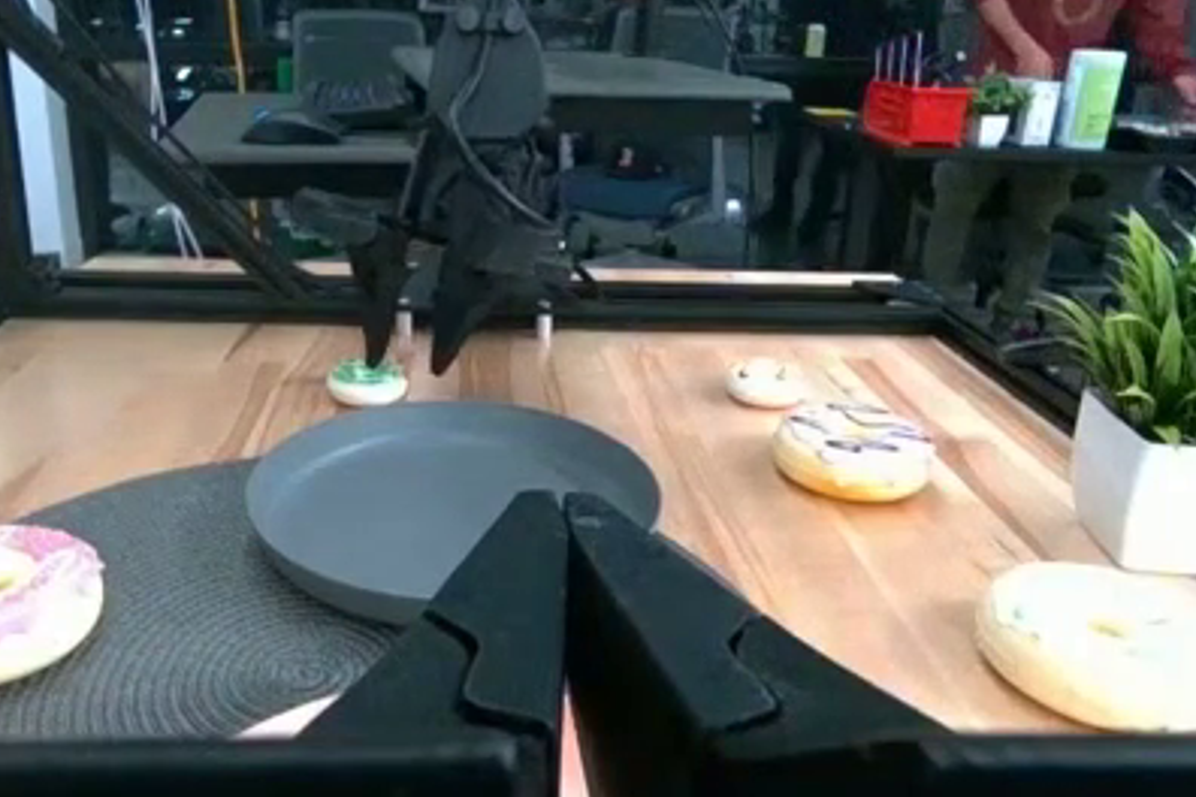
the pale white-iced donut at (853, 451) width (real) (metres): 0.078
the grey plate at (382, 490) to the pale white-iced donut at (853, 451) straight line (metres): 0.244
the grey plate observed depth (metres): 0.494
